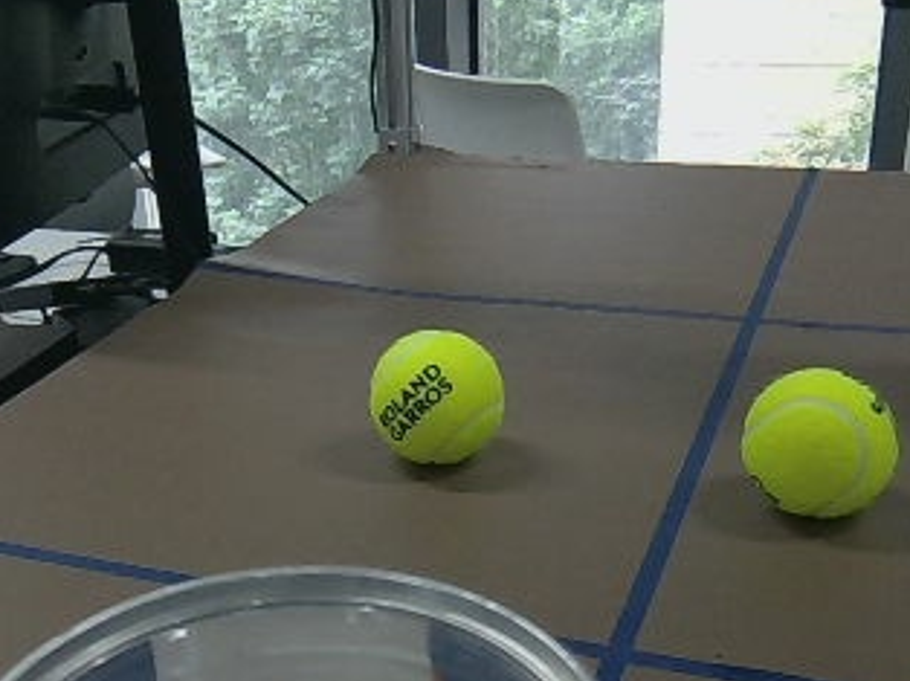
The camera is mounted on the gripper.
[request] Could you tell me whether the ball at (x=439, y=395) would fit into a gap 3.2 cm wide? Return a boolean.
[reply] false
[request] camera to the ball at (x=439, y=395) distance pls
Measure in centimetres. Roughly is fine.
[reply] roughly 66 cm
